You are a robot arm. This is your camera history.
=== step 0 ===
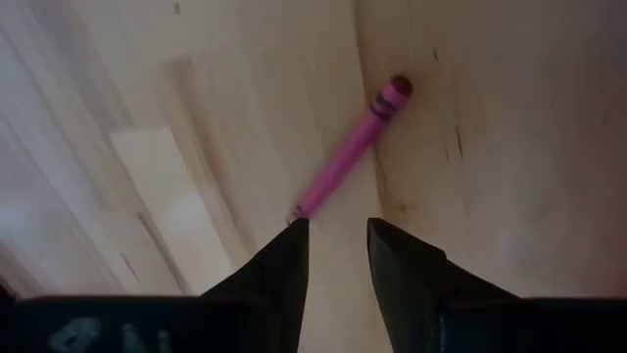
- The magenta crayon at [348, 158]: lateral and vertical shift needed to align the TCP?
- right 3 millimeters, up 20 millimeters
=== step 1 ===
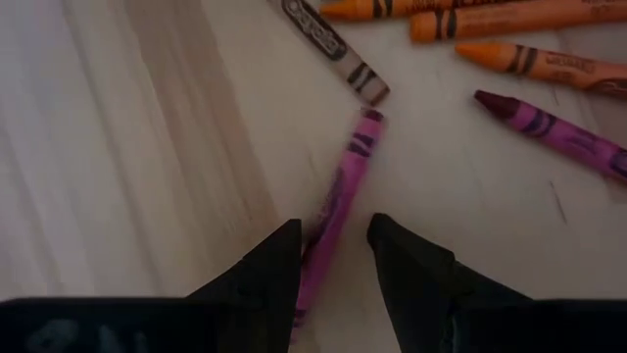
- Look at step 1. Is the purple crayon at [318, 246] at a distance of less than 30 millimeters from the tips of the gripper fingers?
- yep
